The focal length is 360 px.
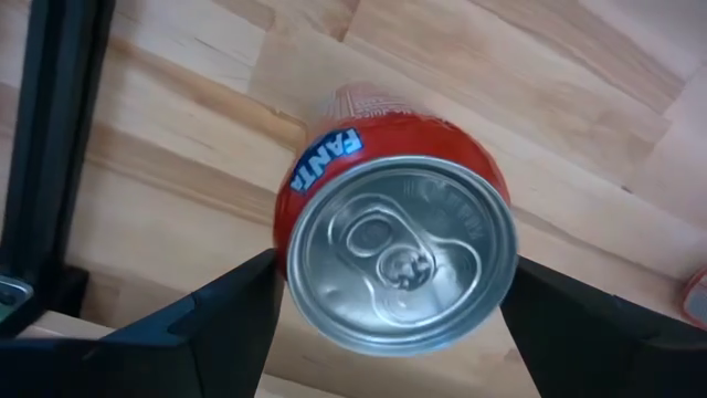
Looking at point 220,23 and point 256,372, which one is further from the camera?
point 220,23

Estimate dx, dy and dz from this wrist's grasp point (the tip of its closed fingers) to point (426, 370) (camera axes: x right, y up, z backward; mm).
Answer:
(42, -106, -154)

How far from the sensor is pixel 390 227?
3.21 inches

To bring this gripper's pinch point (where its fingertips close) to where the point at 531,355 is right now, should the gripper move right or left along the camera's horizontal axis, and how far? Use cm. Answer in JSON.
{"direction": "right", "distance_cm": 3.3}

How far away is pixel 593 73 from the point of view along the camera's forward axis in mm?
186

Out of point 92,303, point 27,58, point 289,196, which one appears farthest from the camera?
point 92,303

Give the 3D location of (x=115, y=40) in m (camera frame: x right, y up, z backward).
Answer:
(-0.116, 0.078, -0.170)

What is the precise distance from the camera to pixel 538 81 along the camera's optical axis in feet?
0.61

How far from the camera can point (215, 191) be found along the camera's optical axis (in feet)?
0.66

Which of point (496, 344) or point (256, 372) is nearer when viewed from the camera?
point (256, 372)

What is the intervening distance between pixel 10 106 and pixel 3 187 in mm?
45

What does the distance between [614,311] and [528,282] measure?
0.82 inches

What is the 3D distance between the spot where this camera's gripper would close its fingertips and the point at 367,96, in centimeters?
9.3

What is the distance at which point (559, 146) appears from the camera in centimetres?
20.1

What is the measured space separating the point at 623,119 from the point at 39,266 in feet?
1.09

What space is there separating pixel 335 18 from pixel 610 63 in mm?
144

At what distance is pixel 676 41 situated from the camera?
0.18 metres

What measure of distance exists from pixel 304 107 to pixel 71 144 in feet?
0.39

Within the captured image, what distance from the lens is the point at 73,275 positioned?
212 millimetres

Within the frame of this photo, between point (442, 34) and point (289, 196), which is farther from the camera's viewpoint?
point (442, 34)

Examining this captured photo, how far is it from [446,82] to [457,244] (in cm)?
12.6

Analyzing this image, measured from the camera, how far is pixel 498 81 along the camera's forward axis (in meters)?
0.19

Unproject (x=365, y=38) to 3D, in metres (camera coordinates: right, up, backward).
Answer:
(0.004, 0.080, -0.175)

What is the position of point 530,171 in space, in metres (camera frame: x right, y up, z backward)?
(0.101, 0.018, -0.206)

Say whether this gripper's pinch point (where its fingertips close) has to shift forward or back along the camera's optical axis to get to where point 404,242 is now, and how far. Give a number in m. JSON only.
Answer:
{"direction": "back", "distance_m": 0.027}

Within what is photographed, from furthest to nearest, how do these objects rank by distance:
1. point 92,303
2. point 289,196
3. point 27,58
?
point 92,303
point 27,58
point 289,196

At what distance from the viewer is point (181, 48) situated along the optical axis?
0.17 meters
